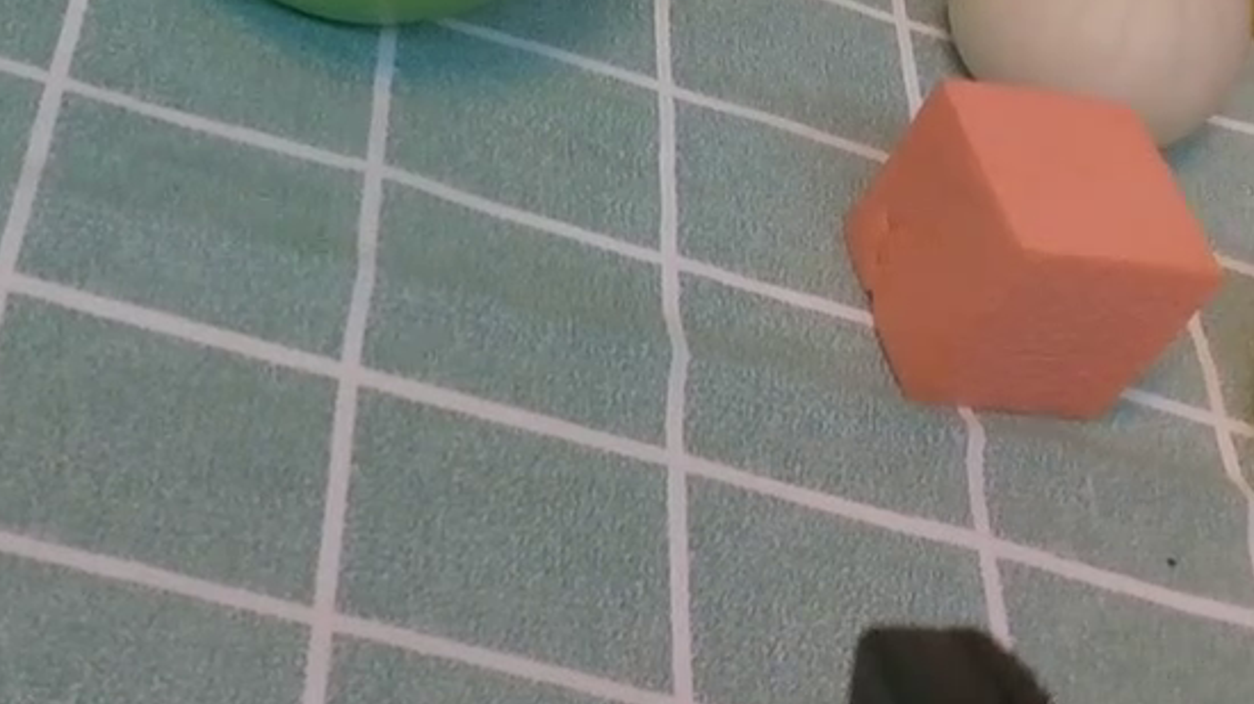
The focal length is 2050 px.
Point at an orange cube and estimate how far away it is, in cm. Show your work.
Position in the image: (1029, 240)
Edges: (848, 230), (1219, 273)
Size in the image = √((1219 − 848)² + (273 − 230)²) = 373 px
Physical size ≈ 5.6 cm
Depth = focal length × physical size / size in the image = 2050 × 5.6 / 373 = 30.8 cm
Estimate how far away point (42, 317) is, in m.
0.270
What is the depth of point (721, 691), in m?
0.268
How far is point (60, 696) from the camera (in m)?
0.235
